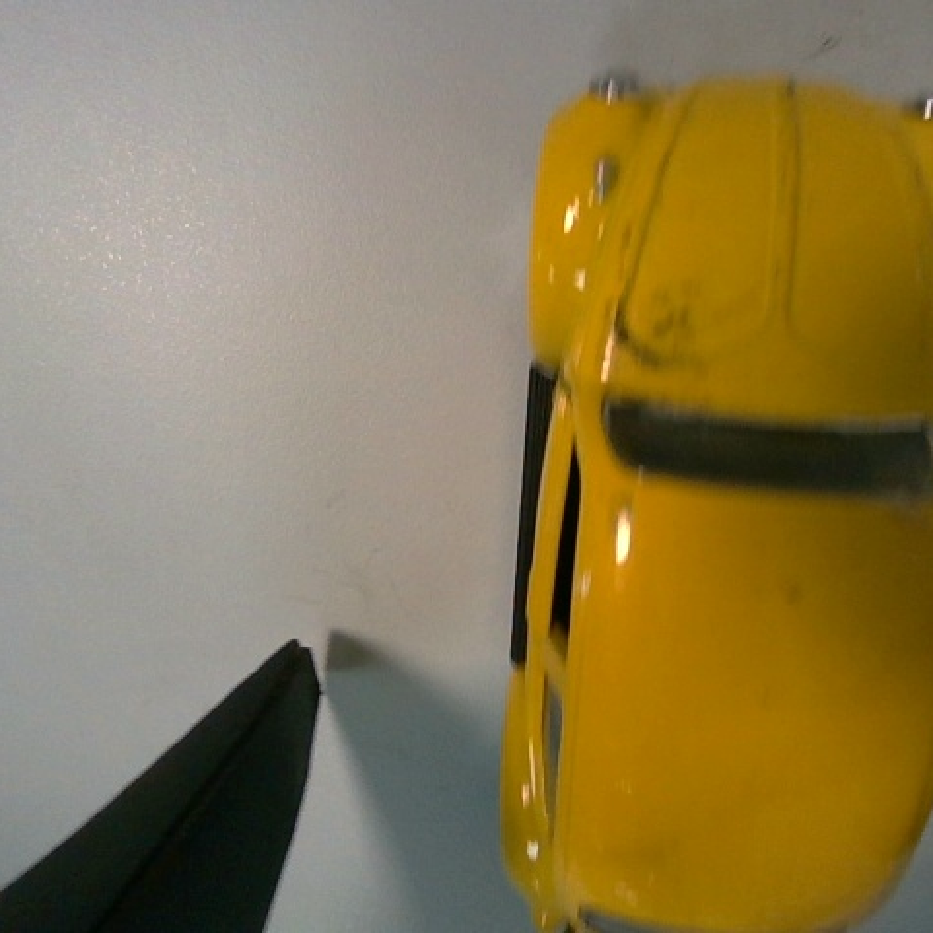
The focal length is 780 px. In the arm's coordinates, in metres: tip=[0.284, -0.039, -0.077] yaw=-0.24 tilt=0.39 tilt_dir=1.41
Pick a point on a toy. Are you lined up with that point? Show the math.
Toy: pixel (768, 586)
Where the gripper would land: (578, 649)
Error right in the image ≈ 0.014 m
Error up in the image ≈ 0.018 m
Image right, in the arm's axes = (cos(yaw), sin(yaw)) = (cos(-0.24), sin(-0.24)) = (0.971, -0.238)
Image up, in the arm's axes = (-sin(yaw), cos(yaw)) = (0.238, 0.971)
Move = error right * image right + error up * image up = 0.014 * (0.971, -0.238) + 0.018 * (0.238, 0.971) = (0.018, 0.014) m
New position = tip + move = (0.284, -0.039) + (0.018, 0.014) = (0.302, -0.025) m
Distance to move = sqrt(0.018^2 + 0.014^2) = 0.023 m
Lined up (within 0.02 m)? 0.023 >= 0.02, so no
